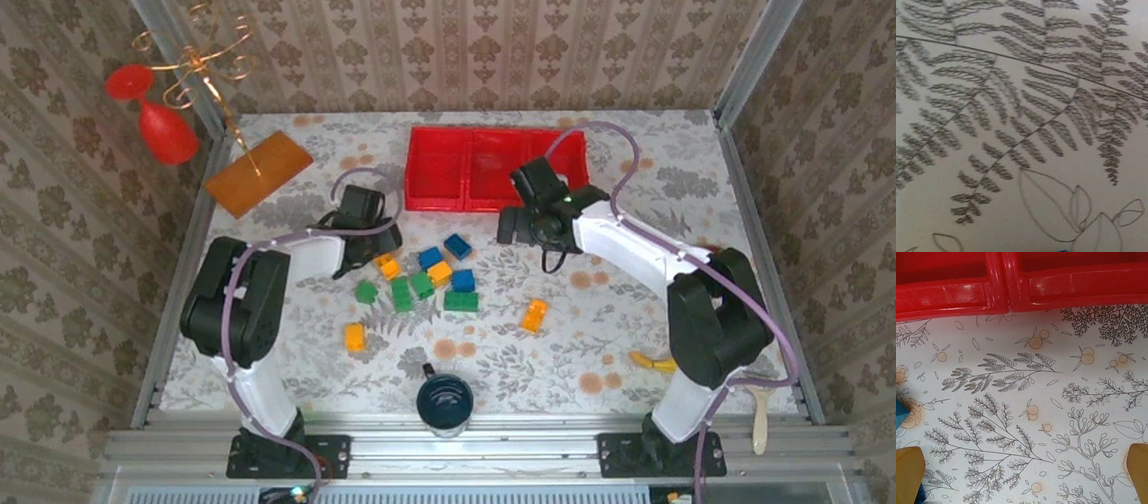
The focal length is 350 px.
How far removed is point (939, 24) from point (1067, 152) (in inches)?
2.06

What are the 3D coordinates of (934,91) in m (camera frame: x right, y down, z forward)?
(-0.024, -0.010, 0.105)

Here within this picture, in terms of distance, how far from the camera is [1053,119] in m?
0.106

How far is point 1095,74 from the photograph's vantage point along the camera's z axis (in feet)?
0.357

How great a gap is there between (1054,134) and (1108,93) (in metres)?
0.022

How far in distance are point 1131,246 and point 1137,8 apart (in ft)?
0.252

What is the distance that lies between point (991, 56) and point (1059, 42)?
0.021m

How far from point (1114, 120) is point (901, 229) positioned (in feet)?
0.223

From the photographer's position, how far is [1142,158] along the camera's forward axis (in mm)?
106

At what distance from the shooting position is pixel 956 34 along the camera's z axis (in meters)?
0.108

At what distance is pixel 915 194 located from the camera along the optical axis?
0.330ft

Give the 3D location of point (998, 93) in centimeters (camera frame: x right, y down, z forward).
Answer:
(-0.6, -0.9, 10.6)

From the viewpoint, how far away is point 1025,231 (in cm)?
10.1

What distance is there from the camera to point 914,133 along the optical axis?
10.3 cm

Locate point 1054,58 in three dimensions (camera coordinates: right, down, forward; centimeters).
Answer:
(1.0, -2.1, 10.9)

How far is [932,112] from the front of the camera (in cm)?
10.4

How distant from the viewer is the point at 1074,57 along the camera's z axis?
4.29 inches
